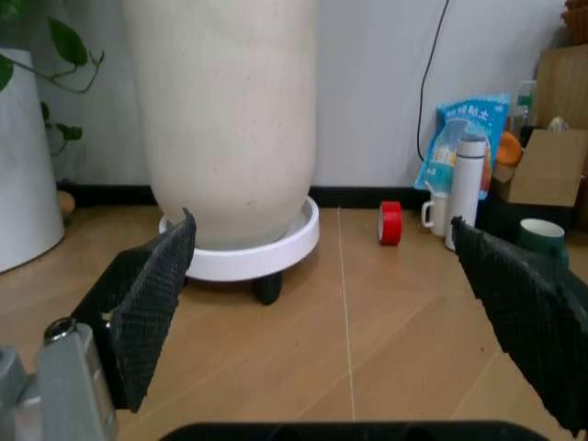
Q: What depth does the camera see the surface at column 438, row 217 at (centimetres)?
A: 84.7 cm
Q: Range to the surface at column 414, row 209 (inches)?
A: 41.3 in
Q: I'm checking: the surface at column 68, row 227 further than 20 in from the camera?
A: yes
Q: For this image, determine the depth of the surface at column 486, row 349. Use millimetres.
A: 524 mm
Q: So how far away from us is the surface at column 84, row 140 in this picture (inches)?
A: 44.8 in
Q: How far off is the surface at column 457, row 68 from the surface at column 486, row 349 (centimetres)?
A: 69.9 cm
